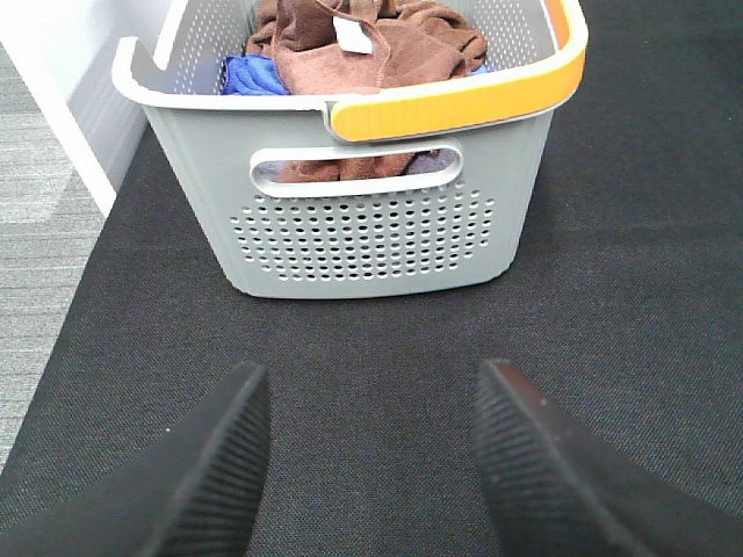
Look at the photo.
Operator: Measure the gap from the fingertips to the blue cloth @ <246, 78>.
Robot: ~43.5 centimeters
